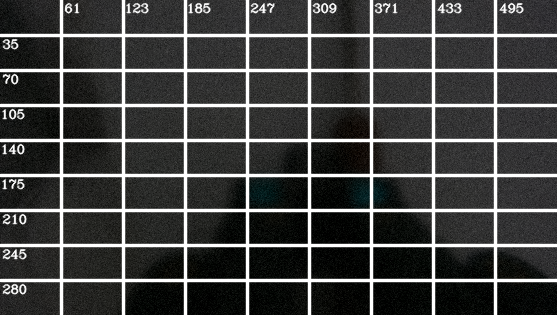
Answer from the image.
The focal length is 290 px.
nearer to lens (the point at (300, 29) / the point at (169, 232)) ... The point at (169, 232).
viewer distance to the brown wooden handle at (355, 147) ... 3.8 inches.
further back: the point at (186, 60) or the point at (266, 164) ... The point at (186, 60).
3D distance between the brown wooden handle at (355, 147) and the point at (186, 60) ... 3.6 inches.
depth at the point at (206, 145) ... 4.7 inches.
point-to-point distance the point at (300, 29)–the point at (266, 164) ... 3.0 inches.
